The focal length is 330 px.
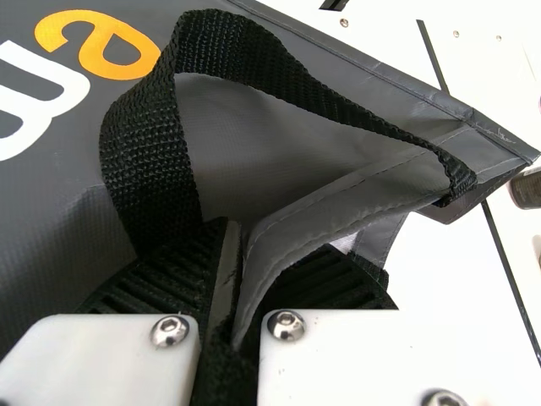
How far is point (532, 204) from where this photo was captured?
52.0 centimetres

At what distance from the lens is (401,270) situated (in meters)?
0.396

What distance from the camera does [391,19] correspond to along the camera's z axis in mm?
498

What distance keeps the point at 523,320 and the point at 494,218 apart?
15.2 centimetres

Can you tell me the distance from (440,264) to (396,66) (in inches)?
11.30

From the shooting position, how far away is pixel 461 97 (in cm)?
53.0

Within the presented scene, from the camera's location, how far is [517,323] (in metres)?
0.469

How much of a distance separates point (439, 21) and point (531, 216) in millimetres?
362

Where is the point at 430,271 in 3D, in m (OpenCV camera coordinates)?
(0.204, 0.094, 0.417)

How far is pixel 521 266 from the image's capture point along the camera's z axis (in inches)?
19.70

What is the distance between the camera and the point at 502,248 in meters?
0.492

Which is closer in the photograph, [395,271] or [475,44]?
[395,271]

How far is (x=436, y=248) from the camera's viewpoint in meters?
0.430

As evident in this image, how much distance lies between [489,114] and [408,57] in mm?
186

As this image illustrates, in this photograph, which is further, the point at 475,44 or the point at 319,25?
the point at 475,44

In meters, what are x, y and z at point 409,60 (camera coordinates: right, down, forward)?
(0.210, -0.208, 0.495)

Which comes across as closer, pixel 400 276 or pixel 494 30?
pixel 400 276
